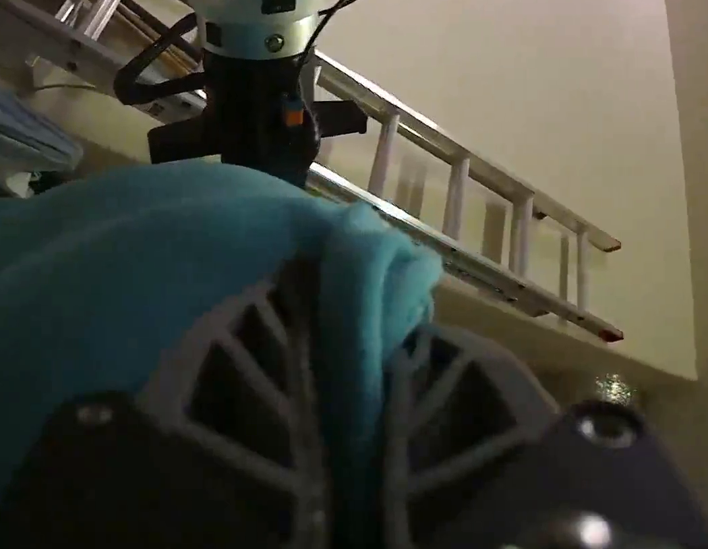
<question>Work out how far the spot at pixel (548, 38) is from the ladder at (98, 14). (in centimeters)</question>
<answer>200.1 cm</answer>
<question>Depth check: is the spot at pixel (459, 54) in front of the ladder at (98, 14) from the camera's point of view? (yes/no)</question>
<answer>No</answer>
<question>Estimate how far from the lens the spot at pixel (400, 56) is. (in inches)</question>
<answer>91.0 in</answer>
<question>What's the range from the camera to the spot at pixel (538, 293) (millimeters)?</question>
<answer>2173 mm</answer>
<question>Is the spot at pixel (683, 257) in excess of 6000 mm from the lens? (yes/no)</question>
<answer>No</answer>
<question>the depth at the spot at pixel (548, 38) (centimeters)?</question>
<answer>274.3 cm</answer>
